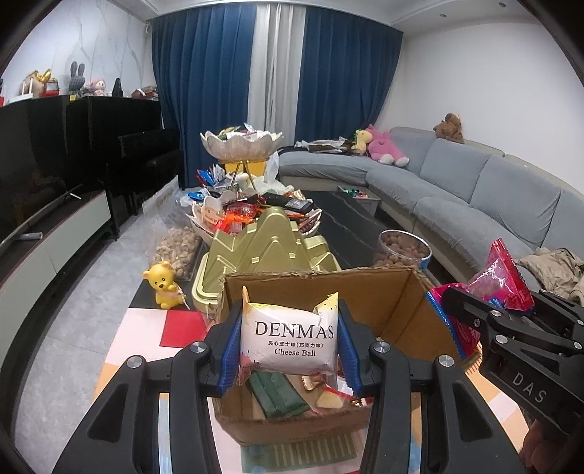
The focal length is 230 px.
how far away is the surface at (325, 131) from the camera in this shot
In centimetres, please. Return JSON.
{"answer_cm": 233.4}
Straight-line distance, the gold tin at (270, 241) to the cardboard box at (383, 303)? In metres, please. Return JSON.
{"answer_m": 0.171}
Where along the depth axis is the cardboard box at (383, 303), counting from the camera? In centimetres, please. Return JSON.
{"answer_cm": 27.7}
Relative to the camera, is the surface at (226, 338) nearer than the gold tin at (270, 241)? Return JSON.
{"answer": true}
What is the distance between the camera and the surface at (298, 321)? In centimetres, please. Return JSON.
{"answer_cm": 9.3}
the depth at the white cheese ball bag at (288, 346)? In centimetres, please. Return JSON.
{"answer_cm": 8.8}
